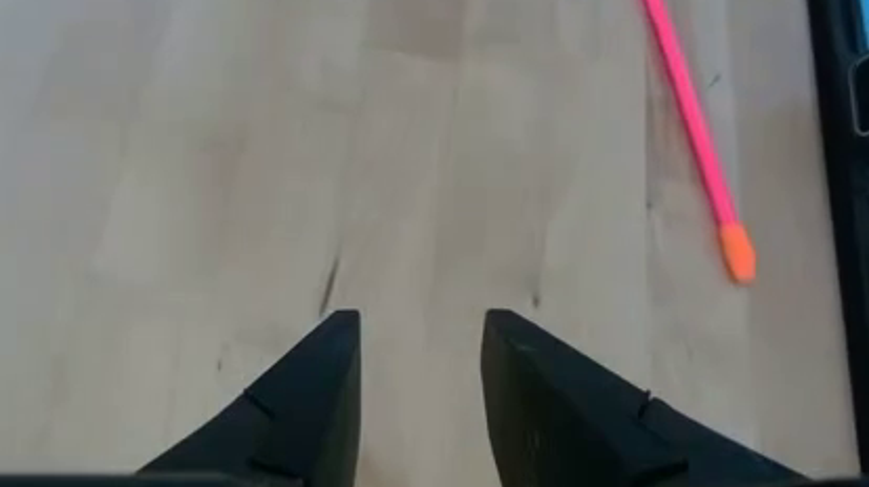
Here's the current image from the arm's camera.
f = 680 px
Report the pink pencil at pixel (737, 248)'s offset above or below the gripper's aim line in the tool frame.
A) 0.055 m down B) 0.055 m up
A

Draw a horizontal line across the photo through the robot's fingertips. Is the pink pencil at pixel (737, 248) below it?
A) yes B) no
B

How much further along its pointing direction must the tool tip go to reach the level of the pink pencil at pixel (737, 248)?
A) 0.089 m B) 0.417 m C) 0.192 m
C

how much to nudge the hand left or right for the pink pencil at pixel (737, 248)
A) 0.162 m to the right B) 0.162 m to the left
A

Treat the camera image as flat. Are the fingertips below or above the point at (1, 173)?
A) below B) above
A

